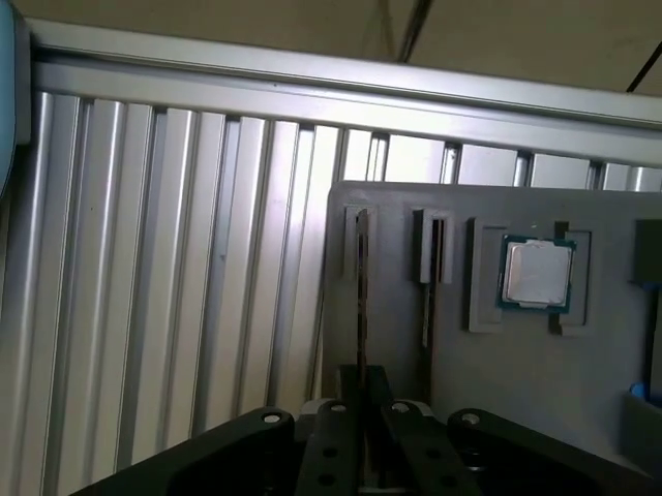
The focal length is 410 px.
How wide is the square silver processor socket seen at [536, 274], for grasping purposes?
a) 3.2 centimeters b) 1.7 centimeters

a) 3.2 centimeters

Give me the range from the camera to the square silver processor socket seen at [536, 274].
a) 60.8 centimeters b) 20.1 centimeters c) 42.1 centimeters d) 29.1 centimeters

b) 20.1 centimeters

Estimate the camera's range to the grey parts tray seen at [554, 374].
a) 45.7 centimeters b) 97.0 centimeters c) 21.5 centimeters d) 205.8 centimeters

c) 21.5 centimeters

